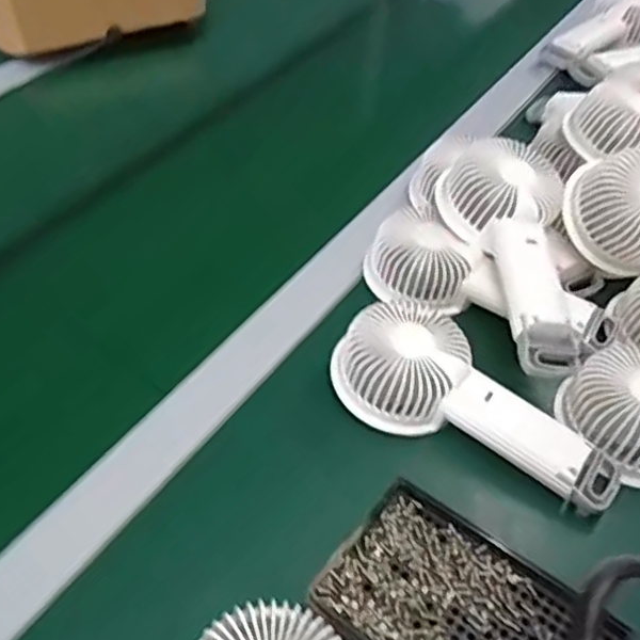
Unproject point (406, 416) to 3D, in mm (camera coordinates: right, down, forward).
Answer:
(54, 61, 431)

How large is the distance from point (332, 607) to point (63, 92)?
0.630 metres

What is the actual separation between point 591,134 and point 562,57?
8.50 inches

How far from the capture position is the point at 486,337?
0.509 m

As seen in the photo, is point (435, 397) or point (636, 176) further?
point (636, 176)

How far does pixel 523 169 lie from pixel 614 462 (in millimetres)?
213

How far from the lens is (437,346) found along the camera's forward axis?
0.433m

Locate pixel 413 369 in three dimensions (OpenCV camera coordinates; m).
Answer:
(0.058, 0.031, 0.426)

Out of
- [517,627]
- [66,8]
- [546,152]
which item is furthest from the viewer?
[66,8]

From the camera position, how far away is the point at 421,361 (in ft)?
1.396

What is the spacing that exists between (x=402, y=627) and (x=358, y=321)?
18.6 centimetres

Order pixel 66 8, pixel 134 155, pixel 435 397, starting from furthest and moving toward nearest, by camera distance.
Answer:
1. pixel 134 155
2. pixel 66 8
3. pixel 435 397

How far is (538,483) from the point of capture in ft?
1.369

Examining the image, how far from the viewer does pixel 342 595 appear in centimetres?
35.4

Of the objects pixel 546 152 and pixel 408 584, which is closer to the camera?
pixel 408 584

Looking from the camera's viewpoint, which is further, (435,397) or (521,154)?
(521,154)

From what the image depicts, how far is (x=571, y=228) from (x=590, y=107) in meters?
0.124

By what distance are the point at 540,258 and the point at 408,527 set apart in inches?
8.18

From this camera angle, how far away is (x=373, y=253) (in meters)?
0.515

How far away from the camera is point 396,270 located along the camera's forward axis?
1.637ft

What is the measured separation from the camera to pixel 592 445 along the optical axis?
0.426m

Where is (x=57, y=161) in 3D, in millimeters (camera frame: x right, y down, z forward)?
(-302, -182, 758)

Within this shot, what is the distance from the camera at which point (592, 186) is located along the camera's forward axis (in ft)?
1.624
